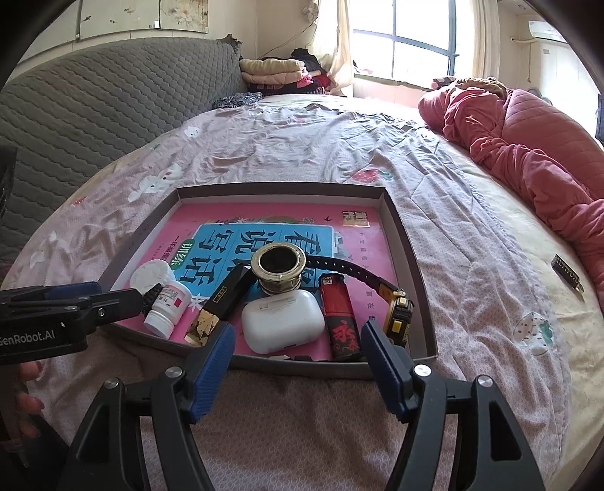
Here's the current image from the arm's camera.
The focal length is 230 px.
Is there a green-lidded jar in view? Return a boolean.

False

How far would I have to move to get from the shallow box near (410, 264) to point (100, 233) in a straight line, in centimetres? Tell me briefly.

Approximately 44.6 cm.

